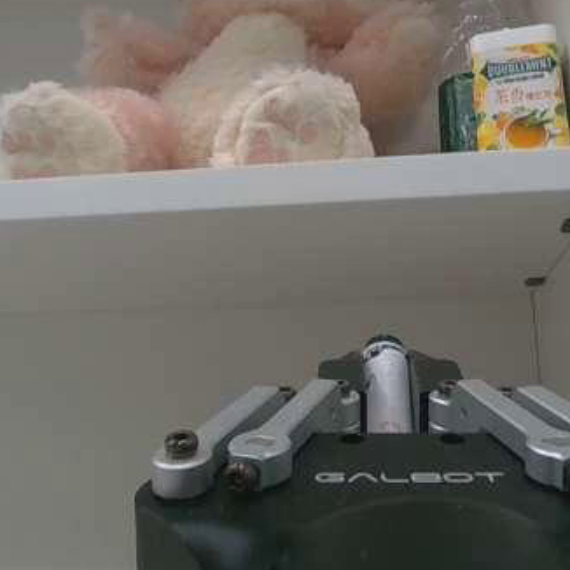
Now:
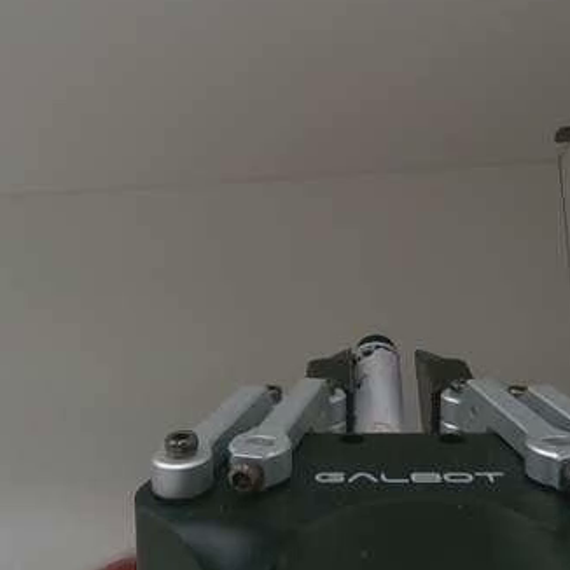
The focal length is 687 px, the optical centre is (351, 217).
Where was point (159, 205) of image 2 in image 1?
[195, 324]
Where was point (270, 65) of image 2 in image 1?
[293, 252]
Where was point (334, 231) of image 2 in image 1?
[342, 351]
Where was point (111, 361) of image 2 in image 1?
[151, 459]
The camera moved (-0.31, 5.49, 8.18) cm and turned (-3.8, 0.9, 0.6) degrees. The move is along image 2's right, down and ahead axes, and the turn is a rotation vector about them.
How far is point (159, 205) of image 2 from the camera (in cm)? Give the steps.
Same point in image 1: (195, 324)
Lens distortion: small
With the camera's turn undone = (195, 324) rotated by (3.8, -0.9, -0.6) degrees = (186, 280)
Shift in y = 280 - 205 = 75 px
Pixels from centre = 280 - 217 = 63 px
Depth = (focal length * move down - pixels from centre * move ahead) / shift = (687 * 5.49 - 63 * 8.18) / 75 = (3771.63 - 515.34) / 75 = 3256.29 / 75 = 43.4 cm
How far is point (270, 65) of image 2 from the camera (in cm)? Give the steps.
Same point in image 1: (293, 252)
Lens distortion: small
With the camera's turn undone = (293, 252) rotated by (3.8, -0.9, -0.6) degrees = (282, 207)
Shift in y = 207 - 65 = 142 px
Pixels from centre = 207 - 217 = -10 px
Depth = (focal length * move down - pixels from centre * move ahead) / shift = (687 * 5.49 - (-10) * 8.18) / 142 = (3771.63 - (-81.8)) / 142 = 3853.43 / 142 = 27.1 cm
